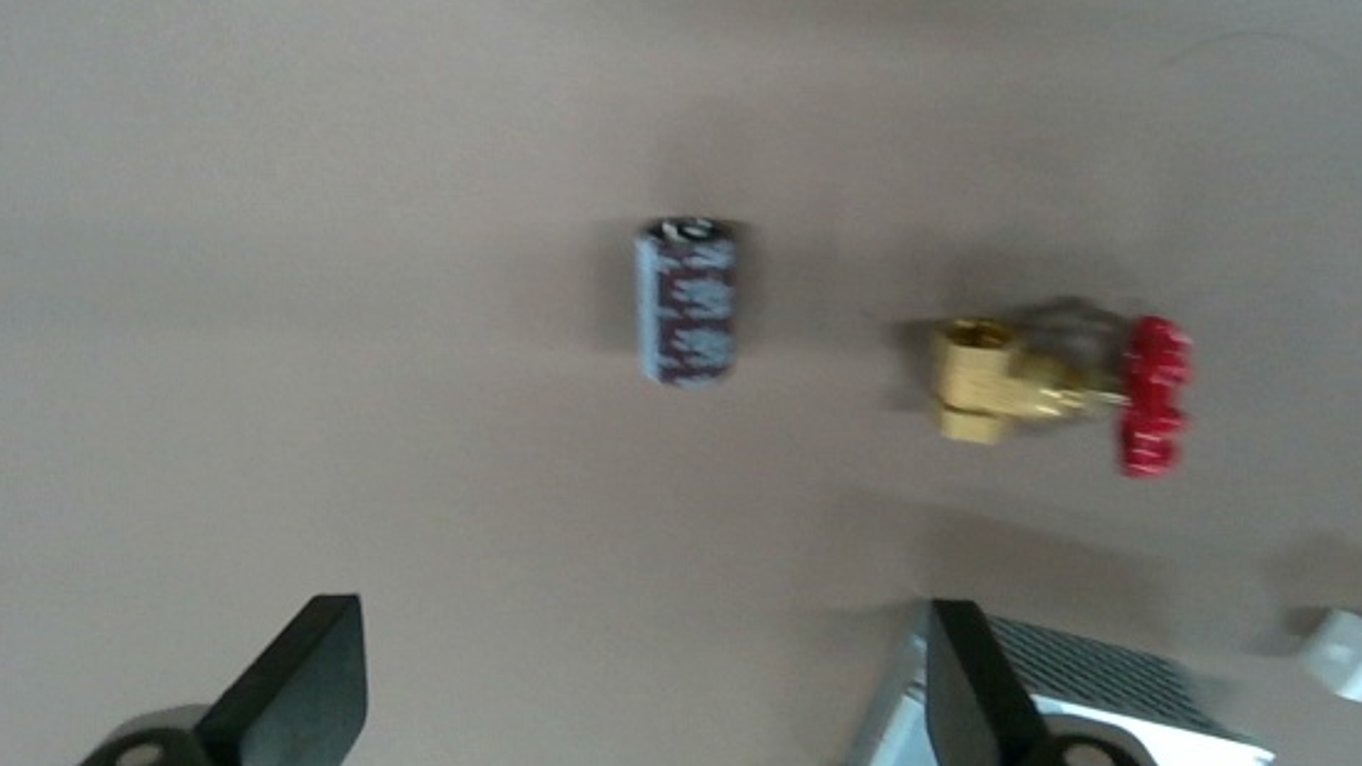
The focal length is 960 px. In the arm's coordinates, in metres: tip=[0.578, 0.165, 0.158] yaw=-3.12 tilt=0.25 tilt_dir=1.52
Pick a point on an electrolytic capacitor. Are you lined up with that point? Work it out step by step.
Electrolytic capacitor: pixel (683, 253)
Going straight down, the gripper lands at: (677, 342)
Error right in the image ≈ 0.003 m
Error up in the image ≈ 0.029 m
Image right, in the arm's axes = (cos(yaw), sin(yaw)) = (cos(-3.12), sin(-3.12)) = (-1.000, -0.022)
Image up, in the arm's axes = (-sin(yaw), cos(yaw)) = (0.022, -1.000)
Move = error right · image right + error up · image up = 0.003 · (-1.000, -0.022) + 0.029 · (0.022, -1.000) = (-0.002, -0.029) m
Target = tip + move = (0.578, 0.165) + (-0.002, -0.029) = (0.576, 0.136) m
Distance to move = √((-0.002)² + (-0.029)²) = 0.029 m
Lined up (within 0.02 m)? 0.029 ≥ 0.02, so no
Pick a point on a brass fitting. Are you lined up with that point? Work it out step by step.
Brass fitting: pixel (989, 384)
Going straight down, the gripper lands at: (677, 342)
Error right in the image ≈ 0.098 m
Error up in the image ≈ -0.017 m
Image right, in the arm's axes = (cos(yaw), sin(yaw)) = (cos(-3.12), sin(-3.12)) = (-1.000, -0.022)
Image up, in the arm's axes = (-sin(yaw), cos(yaw)) = (0.022, -1.000)
Move = error right · image right + error up · image up = 0.098 · (-1.000, -0.022) + (-0.017) · (0.022, -1.000) = (-0.098, 0.015) m
Target = tip + move = (0.578, 0.165) + (-0.098, 0.015) = (0.480, 0.180) m
Distance to move = √((-0.098)² + 0.015²) = 0.099 m
Lined up (within 0.02 m)? 0.099 ≥ 0.02, so no
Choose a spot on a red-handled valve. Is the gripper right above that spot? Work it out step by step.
Red-handled valve: pixel (1160, 352)
Going straight down, the gripper lands at: (677, 342)
Error right in the image ≈ 0.144 m
Error up in the image ≈ -0.002 m
Image right, in the arm's axes = (cos(yaw), sin(yaw)) = (cos(-3.12), sin(-3.12)) = (-1.000, -0.022)
Image up, in the arm's axes = (-sin(yaw), cos(yaw)) = (0.022, -1.000)
Move = error right · image right + error up · image up = 0.144 · (-1.000, -0.022) + (-0.002) · (0.022, -1.000) = (-0.144, -0.001) m
Target = tip + move = (0.578, 0.165) + (-0.144, -0.001) = (0.434, 0.164) m
Distance to move = √((-0.144)² + (-0.001)²) = 0.144 m
Lined up (within 0.02 m)? 0.144 ≥ 0.02, so no
